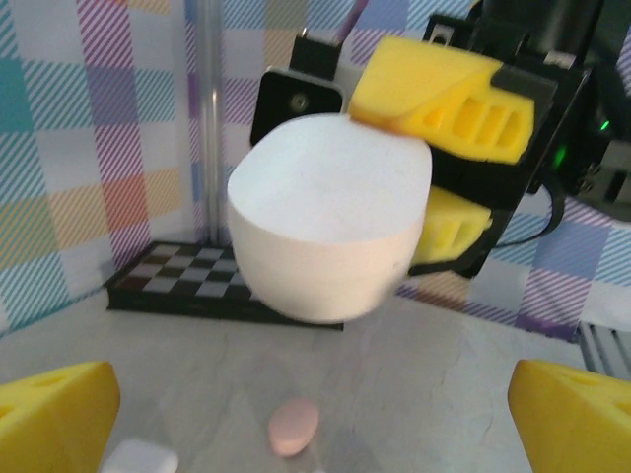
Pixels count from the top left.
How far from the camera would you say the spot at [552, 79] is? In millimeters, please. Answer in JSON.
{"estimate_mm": 134}
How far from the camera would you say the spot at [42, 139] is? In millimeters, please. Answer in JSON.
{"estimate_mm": 528}
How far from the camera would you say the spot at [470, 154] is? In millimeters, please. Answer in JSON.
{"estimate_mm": 111}
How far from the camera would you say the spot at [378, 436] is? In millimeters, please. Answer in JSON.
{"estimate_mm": 396}
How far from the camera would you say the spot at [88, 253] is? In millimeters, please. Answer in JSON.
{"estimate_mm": 626}
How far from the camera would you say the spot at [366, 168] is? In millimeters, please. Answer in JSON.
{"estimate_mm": 83}
